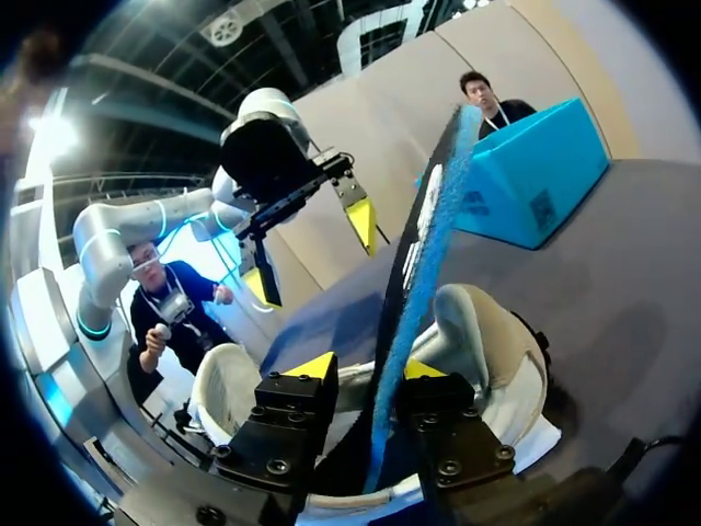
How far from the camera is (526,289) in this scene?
0.209m

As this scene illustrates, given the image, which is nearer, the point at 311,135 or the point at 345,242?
the point at 311,135

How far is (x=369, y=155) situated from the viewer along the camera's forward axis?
150.6 centimetres

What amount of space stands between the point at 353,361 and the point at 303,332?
31.5 centimetres

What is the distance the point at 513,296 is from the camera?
218 mm

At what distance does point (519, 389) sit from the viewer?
73 mm

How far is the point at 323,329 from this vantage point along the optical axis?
530 millimetres

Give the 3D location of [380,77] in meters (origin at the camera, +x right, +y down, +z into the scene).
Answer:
(0.113, -1.505, 1.340)

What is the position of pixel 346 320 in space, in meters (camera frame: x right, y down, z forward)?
(-0.042, 0.110, 0.489)

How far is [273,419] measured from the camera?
62 mm

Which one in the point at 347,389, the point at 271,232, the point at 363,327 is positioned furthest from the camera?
the point at 271,232

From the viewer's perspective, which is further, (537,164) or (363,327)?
(363,327)

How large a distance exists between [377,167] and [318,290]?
3.835 feet

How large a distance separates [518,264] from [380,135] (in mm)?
1588

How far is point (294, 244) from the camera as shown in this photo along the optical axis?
1884 millimetres

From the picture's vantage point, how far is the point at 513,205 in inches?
9.53

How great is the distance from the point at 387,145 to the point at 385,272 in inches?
51.57

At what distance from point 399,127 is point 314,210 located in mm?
916

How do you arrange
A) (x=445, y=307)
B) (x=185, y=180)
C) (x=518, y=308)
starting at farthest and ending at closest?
1. (x=185, y=180)
2. (x=518, y=308)
3. (x=445, y=307)

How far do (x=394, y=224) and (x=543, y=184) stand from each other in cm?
141.1

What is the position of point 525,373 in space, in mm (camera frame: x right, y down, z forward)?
(69, 45, 75)

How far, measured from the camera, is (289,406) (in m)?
0.072

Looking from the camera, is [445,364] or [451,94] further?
[451,94]
